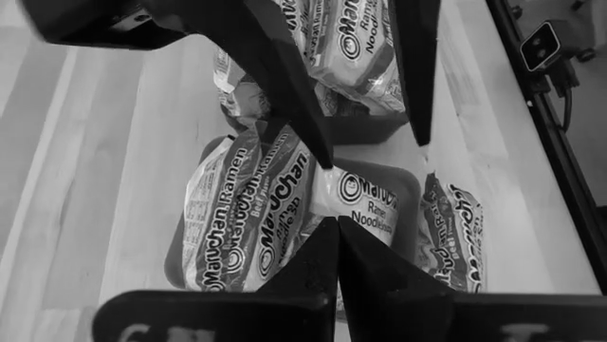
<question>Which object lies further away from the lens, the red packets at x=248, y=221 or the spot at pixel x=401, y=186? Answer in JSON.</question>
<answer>{"estimate": "spot at pixel x=401, y=186"}</answer>
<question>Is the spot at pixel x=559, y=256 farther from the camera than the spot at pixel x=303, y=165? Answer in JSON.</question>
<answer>{"estimate": true}</answer>
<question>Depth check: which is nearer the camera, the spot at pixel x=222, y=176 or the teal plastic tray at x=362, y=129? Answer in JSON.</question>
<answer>{"estimate": "spot at pixel x=222, y=176"}</answer>
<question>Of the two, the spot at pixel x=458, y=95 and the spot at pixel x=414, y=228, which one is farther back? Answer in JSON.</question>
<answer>{"estimate": "spot at pixel x=458, y=95"}</answer>
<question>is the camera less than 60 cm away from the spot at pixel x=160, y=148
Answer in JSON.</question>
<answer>{"estimate": true}</answer>
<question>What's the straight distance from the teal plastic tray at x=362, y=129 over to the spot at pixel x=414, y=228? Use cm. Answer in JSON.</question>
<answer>{"estimate_cm": 10.9}</answer>
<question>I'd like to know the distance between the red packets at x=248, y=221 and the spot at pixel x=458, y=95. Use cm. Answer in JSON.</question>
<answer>{"estimate_cm": 31.4}</answer>
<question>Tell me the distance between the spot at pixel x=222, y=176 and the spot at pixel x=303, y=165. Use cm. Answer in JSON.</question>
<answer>{"estimate_cm": 6.0}</answer>
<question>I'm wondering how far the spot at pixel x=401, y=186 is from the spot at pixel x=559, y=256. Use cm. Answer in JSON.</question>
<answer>{"estimate_cm": 19.0}</answer>
